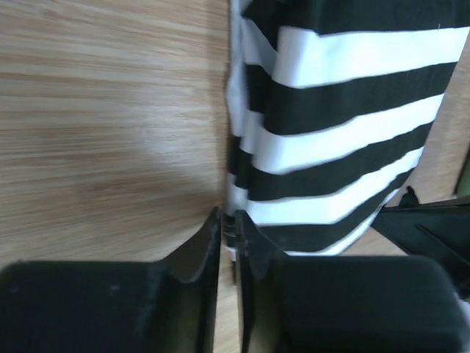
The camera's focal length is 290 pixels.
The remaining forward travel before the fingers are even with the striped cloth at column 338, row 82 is 30 millimetres.
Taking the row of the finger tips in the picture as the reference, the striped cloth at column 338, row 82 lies above it.
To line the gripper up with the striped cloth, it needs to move 49 millimetres to the right.
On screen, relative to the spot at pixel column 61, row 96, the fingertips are lower.
